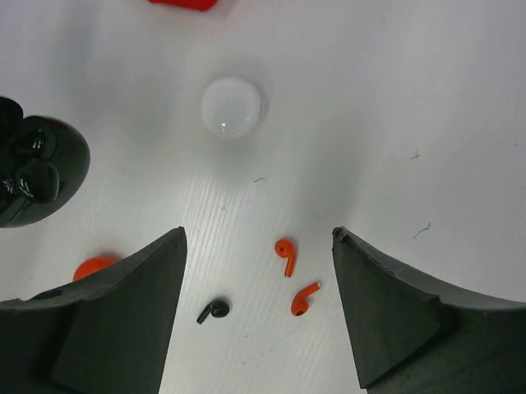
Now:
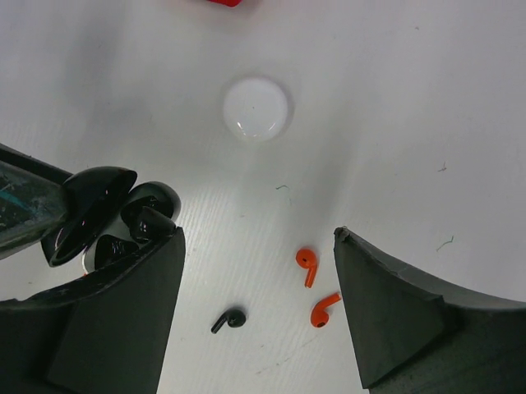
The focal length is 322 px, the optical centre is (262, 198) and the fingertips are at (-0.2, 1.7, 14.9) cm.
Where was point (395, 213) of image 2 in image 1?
[371, 202]
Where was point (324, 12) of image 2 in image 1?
[293, 13]
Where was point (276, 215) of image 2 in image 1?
[255, 207]
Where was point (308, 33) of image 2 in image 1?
[278, 32]
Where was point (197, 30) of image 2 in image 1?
[174, 34]
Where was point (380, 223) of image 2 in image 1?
[355, 212]
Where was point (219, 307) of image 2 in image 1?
[203, 298]
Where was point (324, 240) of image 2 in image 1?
[302, 230]
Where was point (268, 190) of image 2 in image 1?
[246, 183]
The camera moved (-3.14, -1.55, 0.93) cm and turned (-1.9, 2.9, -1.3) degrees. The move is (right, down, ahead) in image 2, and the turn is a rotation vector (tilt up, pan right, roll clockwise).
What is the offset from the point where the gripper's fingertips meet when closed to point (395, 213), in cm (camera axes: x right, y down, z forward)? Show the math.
In image 1: (371, 202)
Lens distortion: small
Corrected for the turn = (371, 202) rotated by (1.9, -2.9, 1.3) degrees = (353, 194)
Parallax in x = 353 - 395 = -42 px
Pixels from centre = 353 - 262 = 91 px
Depth = (focal length * move right - pixels from centre * move ahead) / parallax = (322 * (-3.14) - 91 * 0.93) / (-42) = (-1011.08 - 84.63) / (-42) = -1095.71 / (-42) = 26.1 cm
Right of the camera = (x - centre x) * depth / focal length = (395 - 262) * 26.1 / 322 = 10.8 cm
Down from the camera = (y - centre y) * depth / focal length = (213 - 198) * 26.1 / 322 = 1.2 cm
From the fingertips = (right, down, depth) - fingertips = (10.8, 1.2, 26.1) - (-0.2, 1.7, 14.9) = (11.0, -0.5, 11.2) cm
Would the fingertips close on that exact spot? no
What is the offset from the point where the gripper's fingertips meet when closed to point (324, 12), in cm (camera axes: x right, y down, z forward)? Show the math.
In image 1: (293, 13)
Lens distortion: small
Corrected for the turn = (293, 13) rotated by (1.9, -2.9, 1.3) degrees = (281, 0)
Parallax in x = 281 - 324 = -43 px
Pixels from centre = 281 - 262 = 19 px
Depth = (focal length * move right - pixels from centre * move ahead) / parallax = (322 * (-3.14) - 19 * 0.93) / (-43) = (-1011.08 - 17.67) / (-43) = -1028.75 / (-43) = 23.9 cm
Right of the camera = (x - centre x) * depth / focal length = (324 - 262) * 23.9 / 322 = 4.6 cm
Down from the camera = (y - centre y) * depth / focal length = (12 - 198) * 23.9 / 322 = -13.8 cm
From the fingertips = (right, down, depth) - fingertips = (4.6, -13.8, 23.9) - (-0.2, 1.7, 14.9) = (4.8, -15.5, 9.0) cm
Would the fingertips close on that exact spot? no
